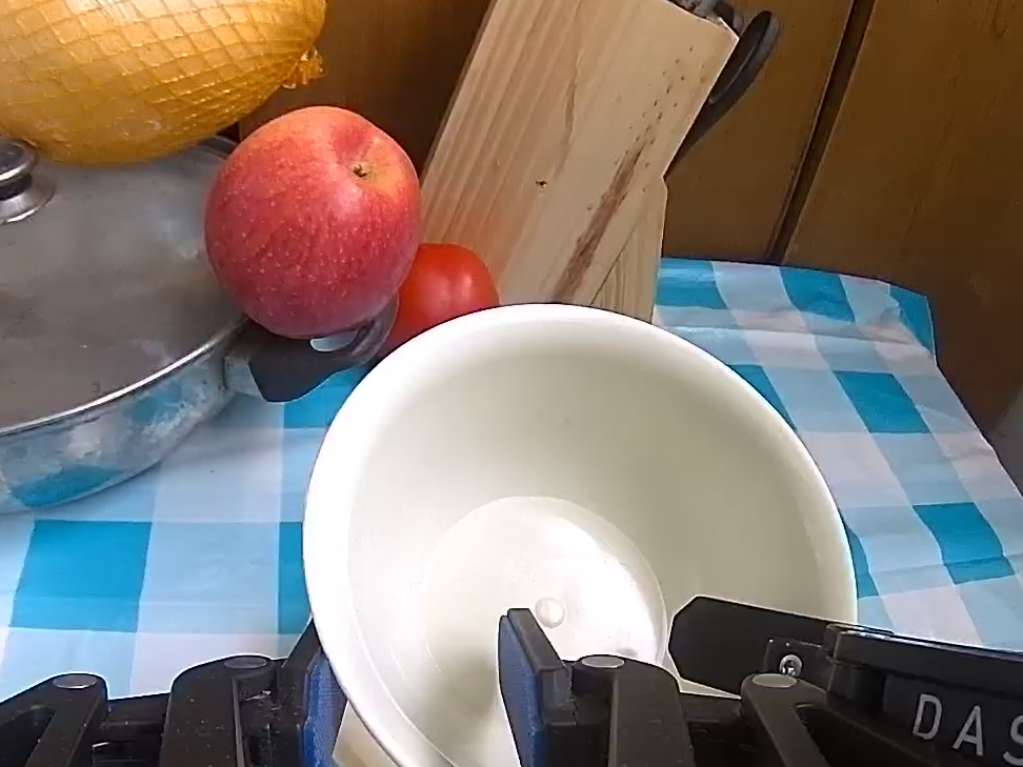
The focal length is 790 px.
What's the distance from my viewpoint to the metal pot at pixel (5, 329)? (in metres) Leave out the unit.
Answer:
0.267
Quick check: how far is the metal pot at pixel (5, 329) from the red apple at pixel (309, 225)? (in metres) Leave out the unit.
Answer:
0.125
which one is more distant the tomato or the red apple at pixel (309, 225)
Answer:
tomato
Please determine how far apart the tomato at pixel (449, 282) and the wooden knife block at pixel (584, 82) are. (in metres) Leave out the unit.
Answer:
0.120
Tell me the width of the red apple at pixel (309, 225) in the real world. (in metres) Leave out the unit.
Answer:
0.079
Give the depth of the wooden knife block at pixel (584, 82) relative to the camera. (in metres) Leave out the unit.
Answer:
0.345
